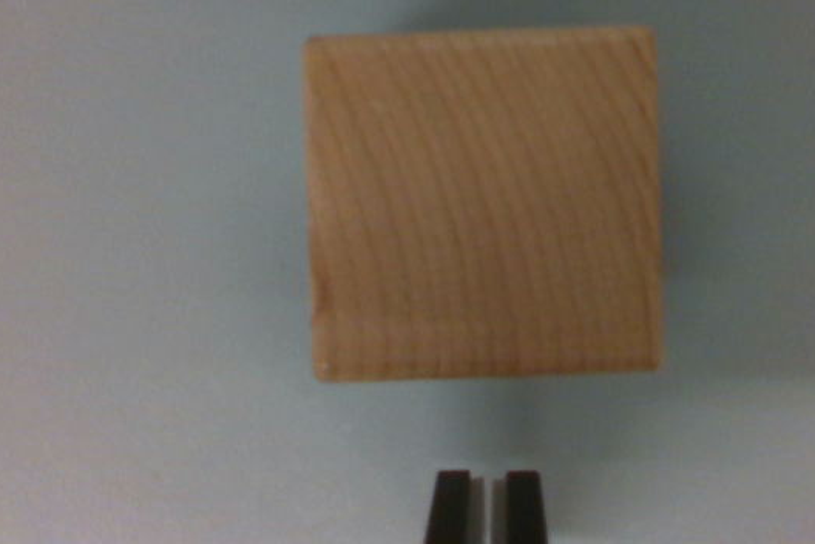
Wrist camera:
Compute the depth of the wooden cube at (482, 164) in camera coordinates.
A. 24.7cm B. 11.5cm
B.
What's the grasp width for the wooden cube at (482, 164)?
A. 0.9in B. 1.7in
B.
